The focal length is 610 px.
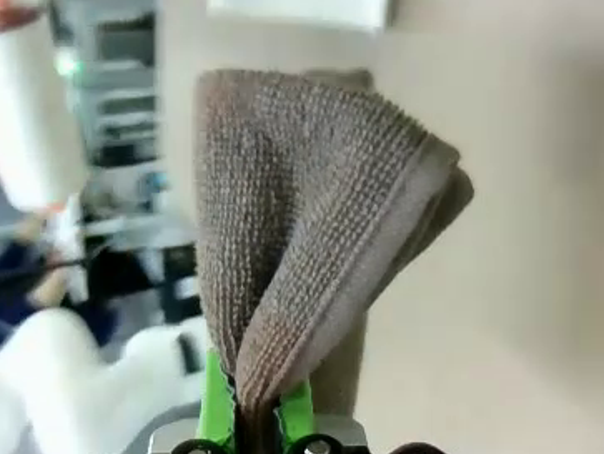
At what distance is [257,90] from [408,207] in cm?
4.1

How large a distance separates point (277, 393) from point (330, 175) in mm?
45

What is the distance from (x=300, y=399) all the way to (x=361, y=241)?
1.31 inches

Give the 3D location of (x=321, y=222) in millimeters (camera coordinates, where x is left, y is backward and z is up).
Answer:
(-4, -121, 1)

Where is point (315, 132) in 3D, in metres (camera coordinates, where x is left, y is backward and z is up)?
(-0.003, -0.124, 0.019)

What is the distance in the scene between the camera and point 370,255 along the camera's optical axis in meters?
0.118

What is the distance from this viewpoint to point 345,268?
0.386 ft

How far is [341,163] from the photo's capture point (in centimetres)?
12.1

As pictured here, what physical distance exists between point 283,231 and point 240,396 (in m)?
0.035

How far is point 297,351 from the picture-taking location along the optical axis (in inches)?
4.61

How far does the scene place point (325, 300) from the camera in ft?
0.385

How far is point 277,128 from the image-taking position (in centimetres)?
12.7

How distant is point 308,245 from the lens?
4.74 inches

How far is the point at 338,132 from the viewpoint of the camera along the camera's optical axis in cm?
12.2

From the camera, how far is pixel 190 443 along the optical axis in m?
0.098

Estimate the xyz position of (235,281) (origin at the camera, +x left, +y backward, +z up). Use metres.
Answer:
(0.014, -0.126, -0.012)
